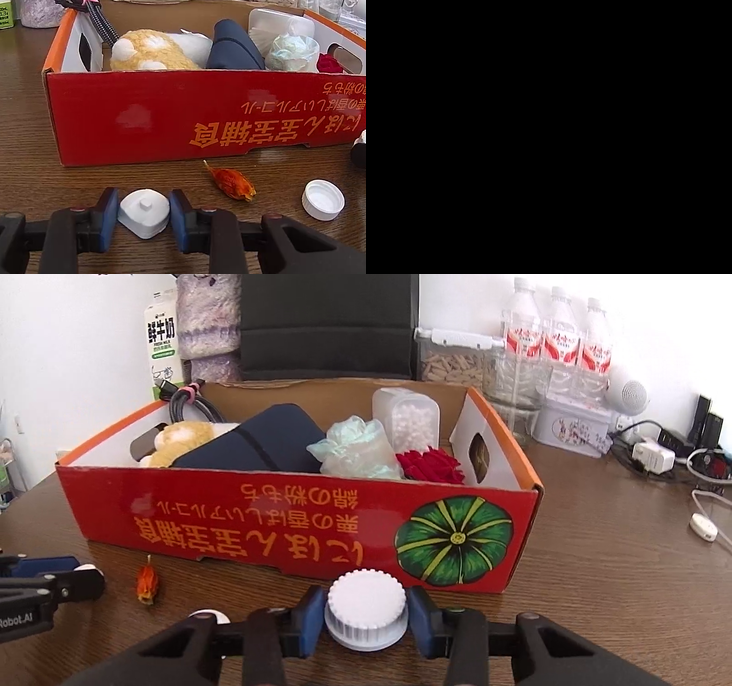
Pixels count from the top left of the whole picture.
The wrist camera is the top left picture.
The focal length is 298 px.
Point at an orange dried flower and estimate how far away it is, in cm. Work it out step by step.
Location: (231, 183)
Edge pixels: (219, 189), (236, 170)
Apparent size = √((236 - 219)² + (189 - 170)²) = 25 px
True size ≈ 1.6 cm
Depth = focal length × true size / apparent size = 298 × 1.6 / 25 = 19.1 cm
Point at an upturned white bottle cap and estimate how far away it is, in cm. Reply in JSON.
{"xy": [323, 199], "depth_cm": 16.3}
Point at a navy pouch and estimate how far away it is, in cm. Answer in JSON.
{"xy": [231, 49], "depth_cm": 22.3}
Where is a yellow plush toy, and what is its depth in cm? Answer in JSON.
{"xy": [150, 53], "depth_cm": 23.2}
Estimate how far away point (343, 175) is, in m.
0.19
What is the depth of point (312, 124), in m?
0.20
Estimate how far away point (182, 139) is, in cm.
19.1
